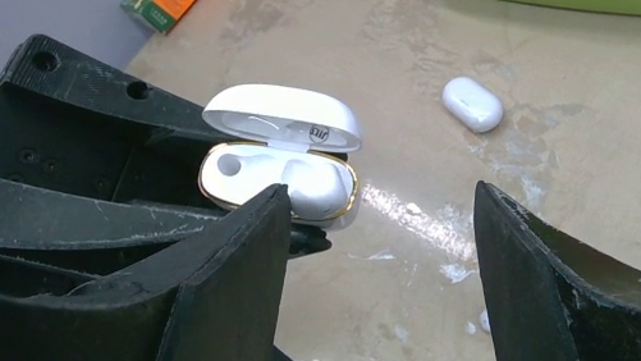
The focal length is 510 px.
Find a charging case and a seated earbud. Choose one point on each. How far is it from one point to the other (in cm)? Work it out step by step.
Charging case: at (292, 128), depth ≈ 16.1 cm
Seated earbud: at (317, 192), depth ≈ 15.7 cm
Gap across the image ≈ 2.2 cm
Depth gap = 16.1 - 15.7 = 0.4 cm
Distance = sqrt(gap across the image^2 + depth gap^2) = sqrt(2.2^2 + 0.4^2) = 2.2 cm
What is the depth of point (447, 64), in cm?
54.4
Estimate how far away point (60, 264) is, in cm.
16.7
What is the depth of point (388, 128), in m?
0.529
